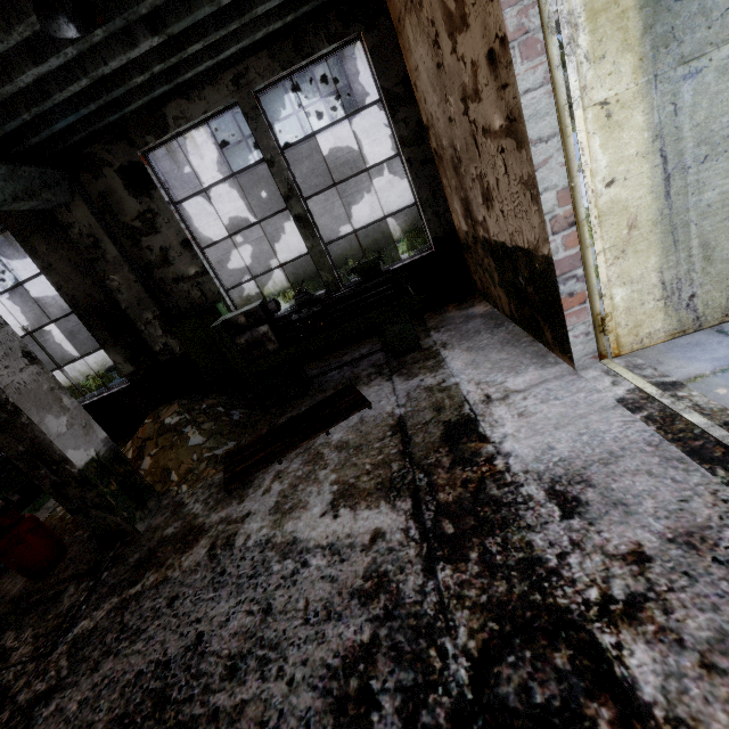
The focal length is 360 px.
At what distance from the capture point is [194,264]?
6227 mm

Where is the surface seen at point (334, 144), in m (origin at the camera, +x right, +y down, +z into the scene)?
(-1.17, -8.56, 14.16)

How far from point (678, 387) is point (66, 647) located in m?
5.73

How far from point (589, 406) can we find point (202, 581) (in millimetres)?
3738

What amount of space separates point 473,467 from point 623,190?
2.53m

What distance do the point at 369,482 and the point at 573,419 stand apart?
188cm

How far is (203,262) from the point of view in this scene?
621 centimetres

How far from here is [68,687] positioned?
285 cm

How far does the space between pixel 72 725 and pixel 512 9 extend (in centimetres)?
581

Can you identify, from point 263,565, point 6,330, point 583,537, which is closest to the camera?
point 583,537

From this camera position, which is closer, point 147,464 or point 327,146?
point 147,464

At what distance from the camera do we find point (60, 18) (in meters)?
2.65

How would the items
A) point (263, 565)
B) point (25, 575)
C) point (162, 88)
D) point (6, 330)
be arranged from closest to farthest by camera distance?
point (263, 565), point (6, 330), point (25, 575), point (162, 88)

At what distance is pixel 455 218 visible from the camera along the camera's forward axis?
19.3 feet

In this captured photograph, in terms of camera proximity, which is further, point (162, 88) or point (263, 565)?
point (162, 88)

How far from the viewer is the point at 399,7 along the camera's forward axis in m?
4.49

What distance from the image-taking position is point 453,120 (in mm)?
4188

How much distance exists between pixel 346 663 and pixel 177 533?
2679mm

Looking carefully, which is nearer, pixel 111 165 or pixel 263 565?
pixel 263 565

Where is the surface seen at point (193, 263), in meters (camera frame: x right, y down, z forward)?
(-2.92, -1.72, 6.22)

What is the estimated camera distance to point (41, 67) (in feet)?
11.4

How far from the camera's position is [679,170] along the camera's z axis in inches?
111

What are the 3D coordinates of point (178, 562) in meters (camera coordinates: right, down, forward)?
(-1.84, 1.95, 3.60)
